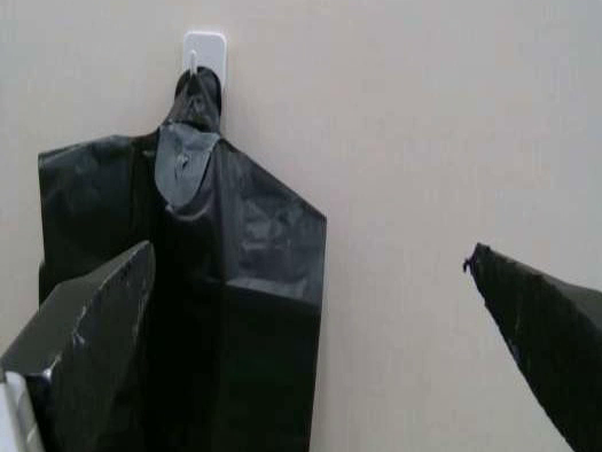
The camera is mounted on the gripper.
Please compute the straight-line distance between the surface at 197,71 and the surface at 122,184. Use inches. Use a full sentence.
Measured point to point, the surface at 197,71 and the surface at 122,184 are 4.9in apart.
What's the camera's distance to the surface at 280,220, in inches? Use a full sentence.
The range from the camera to the surface at 280,220 is 15.1in.
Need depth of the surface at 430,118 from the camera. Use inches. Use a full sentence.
Looking through the camera, the surface at 430,118 is about 16.2in away.
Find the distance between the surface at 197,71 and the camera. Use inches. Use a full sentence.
The camera depth at the surface at 197,71 is 16.3in.
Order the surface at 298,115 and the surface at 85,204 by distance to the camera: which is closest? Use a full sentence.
Looking at the surface at 298,115 and the surface at 85,204, the camera sits closer to the surface at 85,204.
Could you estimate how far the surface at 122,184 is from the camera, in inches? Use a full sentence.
Seen from the camera, the surface at 122,184 lies at a depth of 14.7in.
